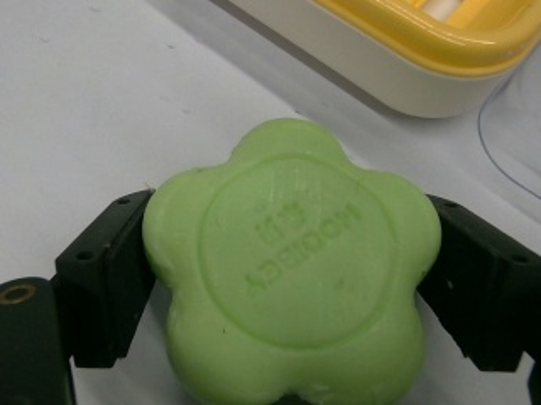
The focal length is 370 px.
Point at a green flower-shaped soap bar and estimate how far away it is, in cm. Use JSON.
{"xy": [291, 237], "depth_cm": 6.2}
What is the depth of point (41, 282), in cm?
6.5
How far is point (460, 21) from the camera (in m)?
0.130
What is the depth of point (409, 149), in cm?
11.9
